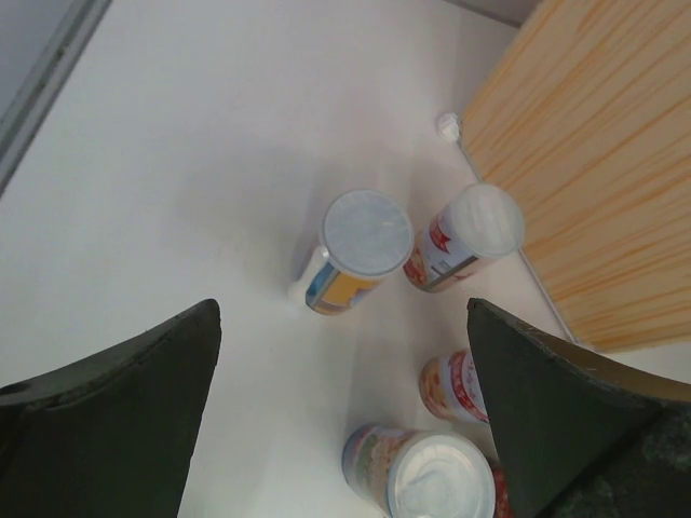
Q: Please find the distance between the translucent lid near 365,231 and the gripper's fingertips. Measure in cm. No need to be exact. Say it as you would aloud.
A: Fourteen centimetres
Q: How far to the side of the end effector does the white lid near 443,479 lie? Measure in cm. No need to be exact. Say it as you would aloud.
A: Six centimetres right
